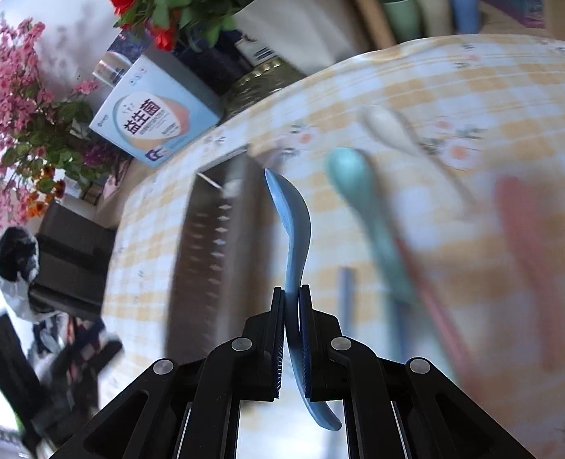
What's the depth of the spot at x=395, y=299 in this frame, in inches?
Roughly 6.6 in.
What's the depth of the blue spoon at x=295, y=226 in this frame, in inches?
Roughly 5.0 in.
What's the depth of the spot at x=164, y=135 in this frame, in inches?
Roughly 20.8 in.
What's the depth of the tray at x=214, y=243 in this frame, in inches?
Roughly 11.9 in.
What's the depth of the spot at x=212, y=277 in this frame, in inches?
Roughly 11.1 in.
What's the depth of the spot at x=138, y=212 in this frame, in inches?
Roughly 19.7 in.
